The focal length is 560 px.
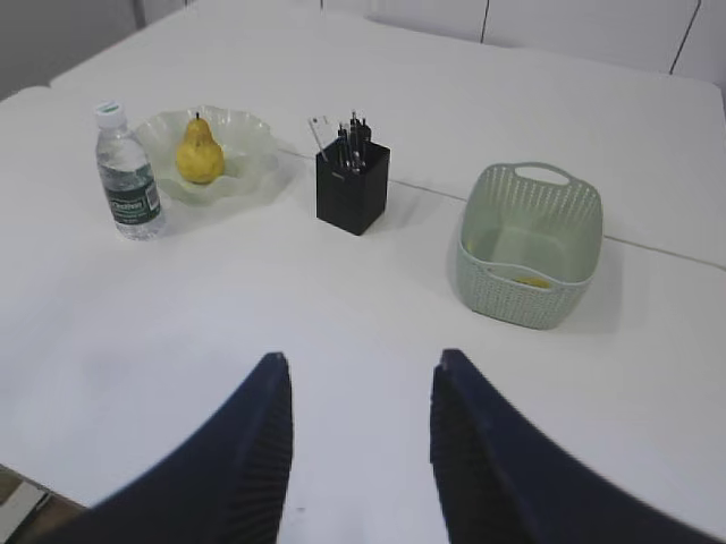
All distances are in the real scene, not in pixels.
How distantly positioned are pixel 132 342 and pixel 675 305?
636 mm

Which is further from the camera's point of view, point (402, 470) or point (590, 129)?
point (590, 129)

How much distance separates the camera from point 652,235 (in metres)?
0.774

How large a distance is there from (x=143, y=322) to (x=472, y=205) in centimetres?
41.8

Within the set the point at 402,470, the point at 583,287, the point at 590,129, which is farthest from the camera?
the point at 590,129

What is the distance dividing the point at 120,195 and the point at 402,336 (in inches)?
15.13

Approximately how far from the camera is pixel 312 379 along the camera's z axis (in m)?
0.588

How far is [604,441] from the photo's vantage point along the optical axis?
544 millimetres

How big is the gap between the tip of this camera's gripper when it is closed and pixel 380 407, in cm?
46.4

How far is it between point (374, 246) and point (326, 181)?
10.8 centimetres

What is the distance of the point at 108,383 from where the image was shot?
1.897ft

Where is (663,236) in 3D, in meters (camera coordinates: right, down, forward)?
(0.410, -0.020, 0.772)

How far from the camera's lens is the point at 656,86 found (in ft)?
3.621

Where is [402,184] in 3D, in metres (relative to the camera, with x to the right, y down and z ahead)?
(0.056, -0.102, 0.852)

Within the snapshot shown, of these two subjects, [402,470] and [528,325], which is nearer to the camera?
[402,470]

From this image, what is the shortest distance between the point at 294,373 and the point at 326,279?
0.144m

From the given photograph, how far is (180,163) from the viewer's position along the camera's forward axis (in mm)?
810

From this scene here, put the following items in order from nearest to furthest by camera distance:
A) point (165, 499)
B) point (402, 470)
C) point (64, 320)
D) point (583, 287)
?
point (165, 499), point (402, 470), point (583, 287), point (64, 320)

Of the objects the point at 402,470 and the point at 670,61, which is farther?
the point at 670,61

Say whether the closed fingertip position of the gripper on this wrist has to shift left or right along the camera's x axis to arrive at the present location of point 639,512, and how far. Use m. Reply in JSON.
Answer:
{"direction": "right", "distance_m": 0.033}

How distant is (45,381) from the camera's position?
58.0 centimetres

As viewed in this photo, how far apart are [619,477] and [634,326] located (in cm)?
19.8

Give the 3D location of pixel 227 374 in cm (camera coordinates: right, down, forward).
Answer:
(-14.6, 13.1, 59.0)

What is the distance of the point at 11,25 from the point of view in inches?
52.36

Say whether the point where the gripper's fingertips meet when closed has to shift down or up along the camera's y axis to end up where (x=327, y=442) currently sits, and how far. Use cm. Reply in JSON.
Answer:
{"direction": "down", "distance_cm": 15.9}

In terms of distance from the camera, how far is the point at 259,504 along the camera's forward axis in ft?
0.285

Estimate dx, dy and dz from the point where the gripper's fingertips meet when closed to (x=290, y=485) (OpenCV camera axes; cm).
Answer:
(-6.6, 18.6, 38.2)
